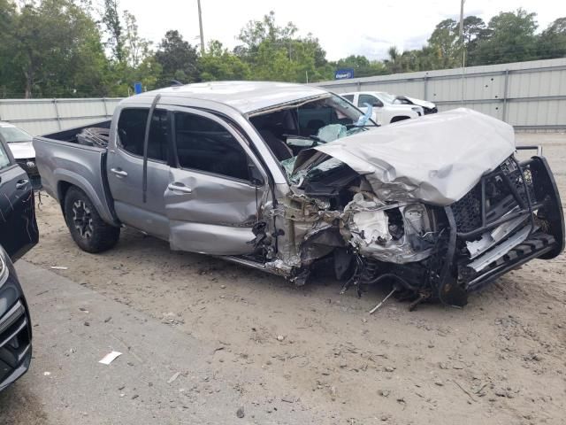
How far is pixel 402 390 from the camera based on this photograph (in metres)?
2.97

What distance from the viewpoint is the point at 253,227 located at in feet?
13.7

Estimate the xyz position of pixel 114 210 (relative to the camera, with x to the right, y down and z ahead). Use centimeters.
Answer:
(-195, -3, 544)

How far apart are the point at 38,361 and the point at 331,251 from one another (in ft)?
8.10

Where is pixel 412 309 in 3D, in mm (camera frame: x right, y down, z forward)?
(1069, 799, 3873)

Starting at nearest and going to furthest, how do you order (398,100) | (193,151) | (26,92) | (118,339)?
(118,339), (193,151), (398,100), (26,92)

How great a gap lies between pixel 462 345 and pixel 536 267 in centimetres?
177

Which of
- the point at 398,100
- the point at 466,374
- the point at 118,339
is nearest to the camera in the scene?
the point at 466,374

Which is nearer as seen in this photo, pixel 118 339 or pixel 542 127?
pixel 118 339

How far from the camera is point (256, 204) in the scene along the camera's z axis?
4137 millimetres

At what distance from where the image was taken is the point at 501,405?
9.08 ft

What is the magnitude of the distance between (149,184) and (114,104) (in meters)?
19.8

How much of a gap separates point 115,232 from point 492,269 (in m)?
4.38

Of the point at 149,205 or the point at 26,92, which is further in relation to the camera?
the point at 26,92

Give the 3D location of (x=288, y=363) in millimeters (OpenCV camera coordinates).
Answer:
(41, 1071, 3336)

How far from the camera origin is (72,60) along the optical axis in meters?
33.3

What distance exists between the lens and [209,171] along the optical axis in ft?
14.5

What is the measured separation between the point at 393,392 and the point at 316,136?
2.73 meters

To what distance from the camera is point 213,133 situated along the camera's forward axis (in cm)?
440

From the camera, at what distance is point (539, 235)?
3.98 meters

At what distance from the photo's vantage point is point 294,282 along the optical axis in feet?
13.5

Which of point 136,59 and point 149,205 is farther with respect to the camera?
point 136,59

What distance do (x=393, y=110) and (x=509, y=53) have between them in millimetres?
27593
